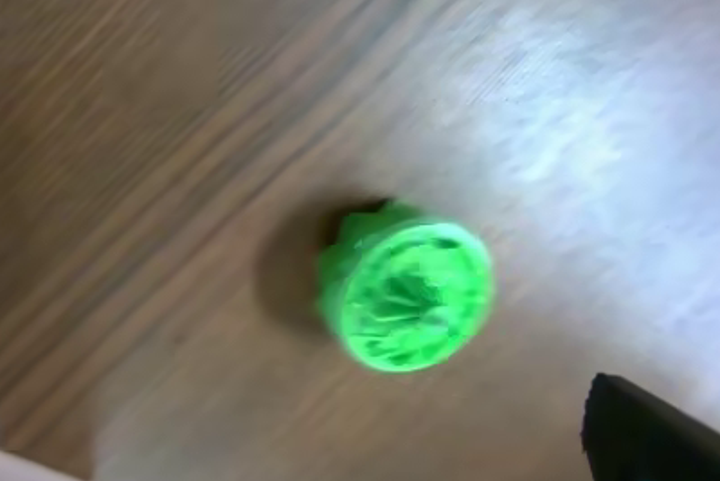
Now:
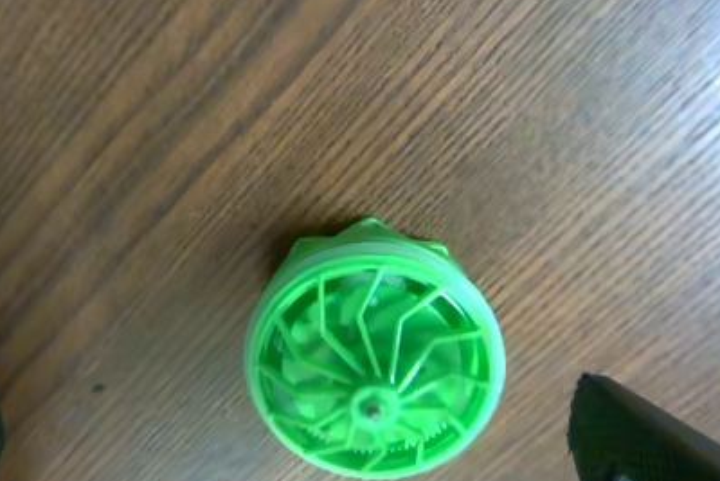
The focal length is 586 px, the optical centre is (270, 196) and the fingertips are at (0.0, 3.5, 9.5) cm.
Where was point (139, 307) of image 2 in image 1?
[223, 270]
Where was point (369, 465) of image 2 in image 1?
[409, 361]
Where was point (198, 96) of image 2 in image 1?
[296, 109]
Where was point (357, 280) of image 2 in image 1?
[418, 241]
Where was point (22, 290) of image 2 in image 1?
[123, 263]
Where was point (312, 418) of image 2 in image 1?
[383, 333]
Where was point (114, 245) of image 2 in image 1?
[209, 224]
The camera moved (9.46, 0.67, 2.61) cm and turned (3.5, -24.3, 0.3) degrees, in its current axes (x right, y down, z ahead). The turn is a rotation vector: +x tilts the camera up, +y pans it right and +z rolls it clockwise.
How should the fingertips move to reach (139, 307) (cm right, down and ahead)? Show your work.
In image 1: (223, 270)
Lens distortion: small
Without the rotation = (223, 270) rotated by (-3.5, 24.3, -0.3) degrees = (481, 312)
Shift in x = 481 − 139 = 342 px
Pixels from centre = 481 − 270 = 211 px
Depth = (focal length × move right − pixels from centre × move ahead) ÷ shift = (586 × 9.46 − 211 × 2.61) ÷ 342 = (5543.56 − 550.71) ÷ 342 = 4992.85 ÷ 342 = 14.6 cm
Right of the camera = (x − centre x) × depth ÷ focal length = (139 − 270) × 14.6 ÷ 586 = -3.3 cm
Down from the camera = (y − centre y) × depth ÷ focal length = (307 − 196) × 14.6 ÷ 586 = 2.8 cm
From the fingertips = (right, down, depth) − fingertips = (-3.3, 2.8, 14.6) − (0.0, 3.5, 9.5) = (-3.3, -0.7, 5.1) cm
Between the fingers? no
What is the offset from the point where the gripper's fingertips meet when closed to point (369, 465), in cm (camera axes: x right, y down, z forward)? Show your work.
In image 1: (409, 361)
Lens distortion: small
Without the rotation = (409, 361) rotated by (-3.5, 24.3, -0.3) degrees = (731, 443)
Shift in x = 731 − 369 = 362 px
Pixels from centre = 731 − 270 = 461 px
Depth = (focal length × move right − pixels from centre × move ahead) ÷ shift = (586 × 9.46 − 461 × 2.61) ÷ 362 = (5543.56 − 1203.21) ÷ 362 = 4340.35 ÷ 362 = 12.0 cm
Right of the camera = (x − centre x) × depth ÷ focal length = (369 − 270) × 12.0 ÷ 586 = 2.0 cm
Down from the camera = (y − centre y) × depth ÷ focal length = (465 − 196) × 12.0 ÷ 586 = 5.5 cm
From the fingertips = (right, down, depth) − fingertips = (2.0, 5.5, 12.0) − (0.0, 3.5, 9.5) = (2.0, 2.0, 2.5) cm
Between the fingers? no
